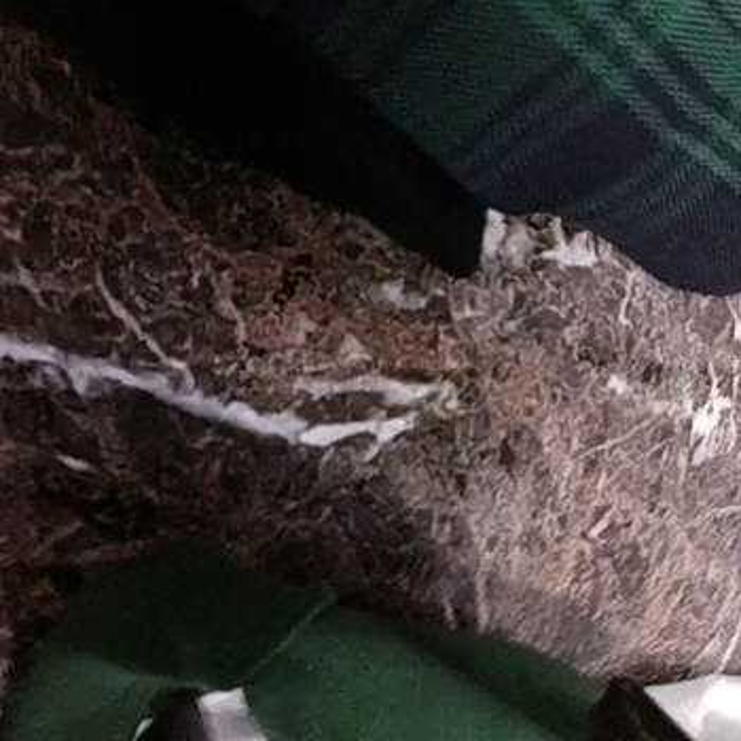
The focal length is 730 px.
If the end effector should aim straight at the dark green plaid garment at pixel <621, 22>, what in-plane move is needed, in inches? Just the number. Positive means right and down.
[1.1, -3.5]
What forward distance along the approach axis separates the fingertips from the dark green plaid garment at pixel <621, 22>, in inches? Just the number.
1.3
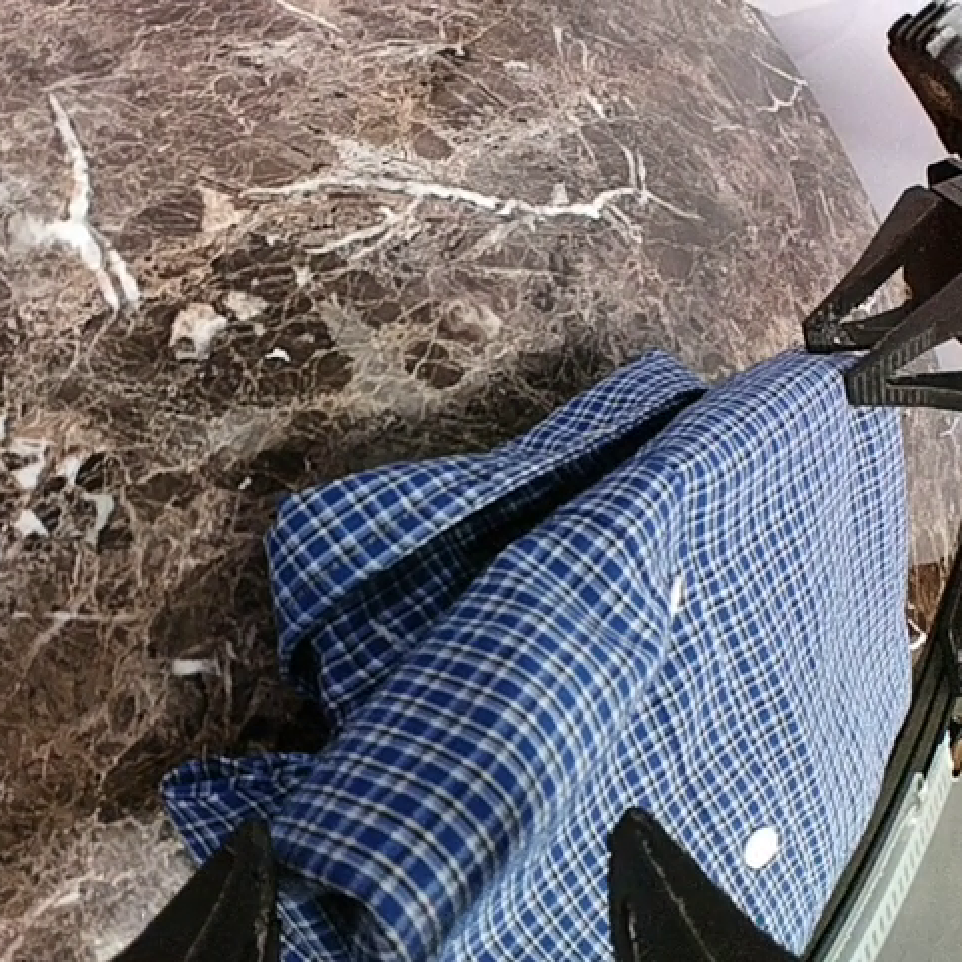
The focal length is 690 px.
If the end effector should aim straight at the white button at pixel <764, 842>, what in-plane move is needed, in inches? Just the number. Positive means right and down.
[3.8, 3.0]
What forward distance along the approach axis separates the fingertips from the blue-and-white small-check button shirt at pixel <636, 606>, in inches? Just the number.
2.2
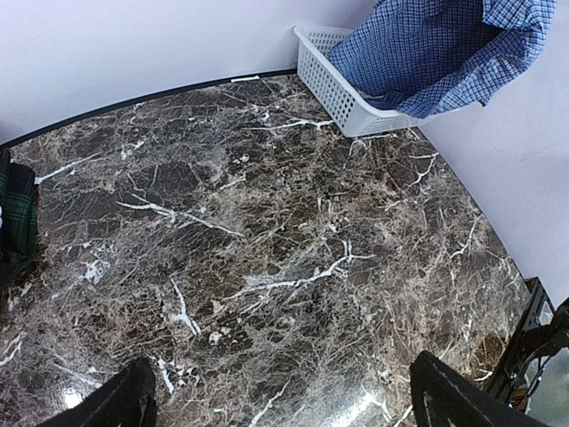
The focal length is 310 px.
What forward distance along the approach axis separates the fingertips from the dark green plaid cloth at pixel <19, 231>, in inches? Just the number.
6.8
